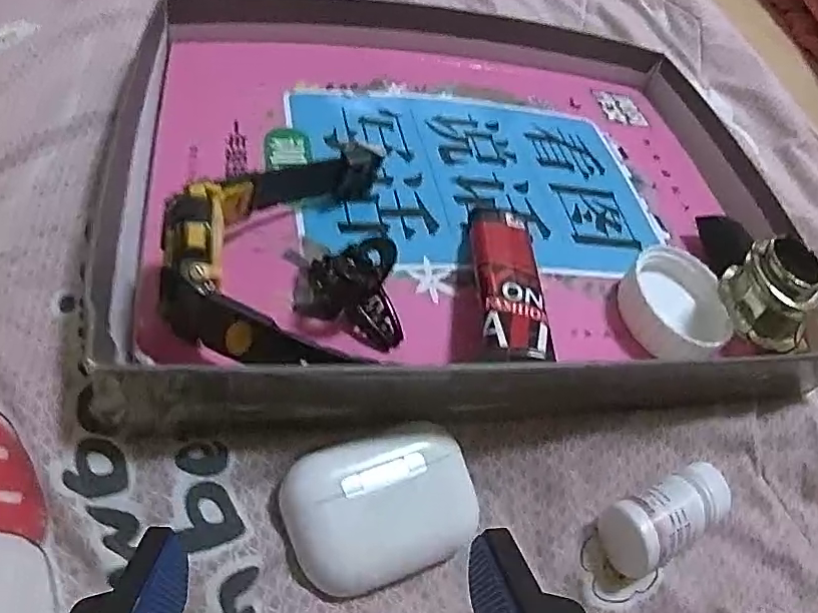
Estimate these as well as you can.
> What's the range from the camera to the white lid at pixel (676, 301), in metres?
0.226 m
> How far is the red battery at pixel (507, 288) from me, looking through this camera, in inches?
7.8 in
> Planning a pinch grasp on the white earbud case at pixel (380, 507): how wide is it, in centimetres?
5.9 cm
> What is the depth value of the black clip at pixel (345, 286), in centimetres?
19.5 cm
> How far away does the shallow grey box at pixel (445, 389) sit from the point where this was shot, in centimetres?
17.6 cm
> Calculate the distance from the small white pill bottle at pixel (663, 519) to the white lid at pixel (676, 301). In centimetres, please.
9.8 cm
